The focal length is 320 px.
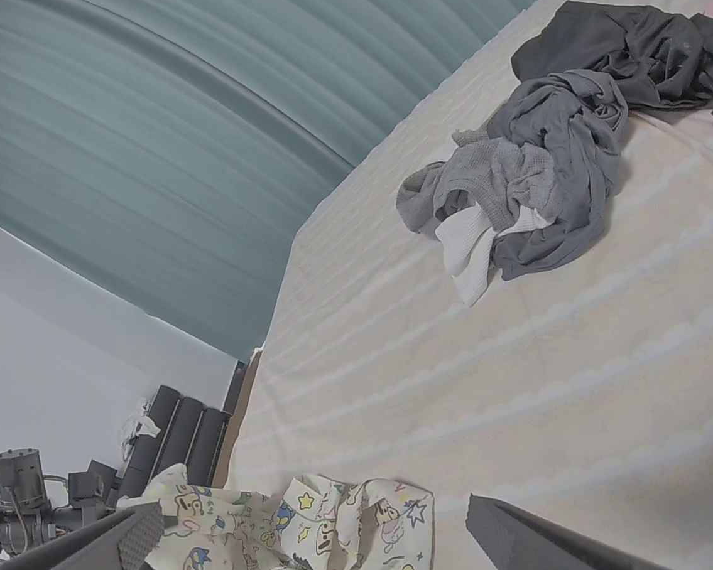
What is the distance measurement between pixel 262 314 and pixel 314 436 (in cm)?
175.0

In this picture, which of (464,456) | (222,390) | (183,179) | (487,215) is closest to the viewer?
(464,456)

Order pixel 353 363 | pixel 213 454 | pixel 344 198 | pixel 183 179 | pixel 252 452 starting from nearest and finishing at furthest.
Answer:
pixel 353 363
pixel 252 452
pixel 344 198
pixel 183 179
pixel 213 454

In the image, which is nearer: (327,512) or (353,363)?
(327,512)

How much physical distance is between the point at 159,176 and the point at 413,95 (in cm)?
126.8

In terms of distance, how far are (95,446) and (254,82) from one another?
2.198 meters

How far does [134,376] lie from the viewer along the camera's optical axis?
70.61 inches

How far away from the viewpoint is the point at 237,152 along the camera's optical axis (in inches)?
57.17

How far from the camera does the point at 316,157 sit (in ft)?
4.864

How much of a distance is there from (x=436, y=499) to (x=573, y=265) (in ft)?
0.904

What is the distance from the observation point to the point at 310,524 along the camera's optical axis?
31.7 cm

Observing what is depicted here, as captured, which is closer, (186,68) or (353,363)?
(353,363)

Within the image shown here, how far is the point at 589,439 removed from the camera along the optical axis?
21.1 cm

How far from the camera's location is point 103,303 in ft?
6.076

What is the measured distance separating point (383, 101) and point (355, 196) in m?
0.576

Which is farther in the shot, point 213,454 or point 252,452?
point 213,454

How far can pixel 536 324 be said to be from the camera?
31.4 cm

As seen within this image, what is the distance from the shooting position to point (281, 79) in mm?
1257

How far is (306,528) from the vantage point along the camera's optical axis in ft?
1.030

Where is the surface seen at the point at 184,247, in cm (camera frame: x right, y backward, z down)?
(-100.4, -177.0, -24.9)

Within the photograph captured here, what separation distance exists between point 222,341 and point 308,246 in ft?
4.942

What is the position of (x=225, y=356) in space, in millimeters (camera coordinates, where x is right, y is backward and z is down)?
(-1018, -2346, 543)

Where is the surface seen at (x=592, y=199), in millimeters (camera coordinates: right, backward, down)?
(237, -296, -92)
